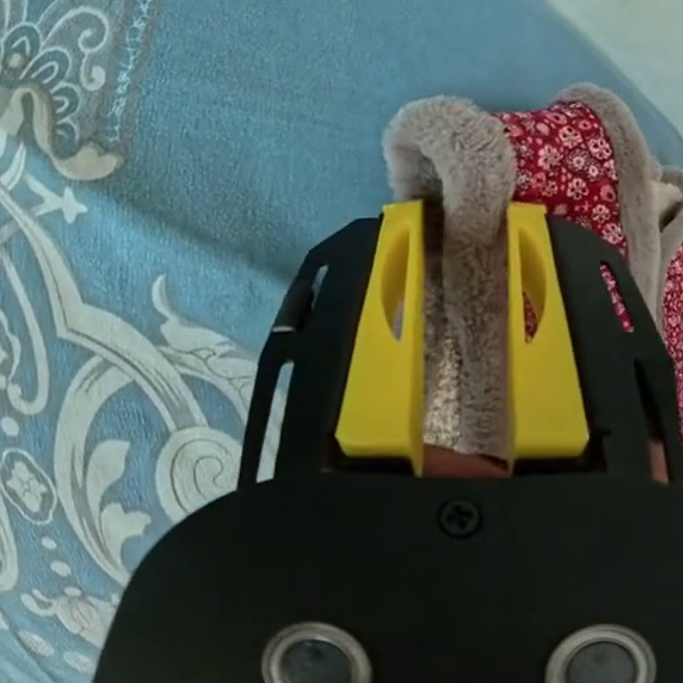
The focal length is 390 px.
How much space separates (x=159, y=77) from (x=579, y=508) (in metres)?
0.243

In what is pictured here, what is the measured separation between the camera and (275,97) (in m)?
0.203

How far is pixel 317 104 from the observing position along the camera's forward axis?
0.702 feet

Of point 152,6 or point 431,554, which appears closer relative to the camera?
point 431,554

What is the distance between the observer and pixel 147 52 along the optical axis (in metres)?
0.167

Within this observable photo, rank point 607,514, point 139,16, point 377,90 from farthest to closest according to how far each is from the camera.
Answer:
point 377,90, point 139,16, point 607,514

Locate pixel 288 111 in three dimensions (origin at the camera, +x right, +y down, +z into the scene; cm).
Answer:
(-3.8, -13.0, 20.8)

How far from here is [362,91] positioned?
0.225m

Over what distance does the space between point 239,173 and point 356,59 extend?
114 mm

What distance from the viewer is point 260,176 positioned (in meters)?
0.209

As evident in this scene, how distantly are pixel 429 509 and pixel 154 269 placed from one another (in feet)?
0.606

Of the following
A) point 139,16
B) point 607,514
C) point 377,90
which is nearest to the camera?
point 607,514

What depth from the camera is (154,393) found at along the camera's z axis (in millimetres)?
208

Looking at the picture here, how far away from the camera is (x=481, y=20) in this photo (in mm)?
255

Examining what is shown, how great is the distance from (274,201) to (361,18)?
5.75 inches

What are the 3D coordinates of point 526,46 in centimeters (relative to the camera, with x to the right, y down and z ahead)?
(17.3, -28.9, 28.4)

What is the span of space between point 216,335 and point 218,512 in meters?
0.162

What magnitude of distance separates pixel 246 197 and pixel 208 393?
0.108 m

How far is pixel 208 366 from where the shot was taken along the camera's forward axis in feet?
0.718

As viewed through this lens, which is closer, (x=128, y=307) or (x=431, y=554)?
(x=431, y=554)

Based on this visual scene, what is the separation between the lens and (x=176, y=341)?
0.684 feet

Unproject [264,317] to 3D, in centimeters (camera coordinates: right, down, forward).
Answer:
(-4.3, -1.2, 22.6)

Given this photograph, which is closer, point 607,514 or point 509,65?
point 607,514
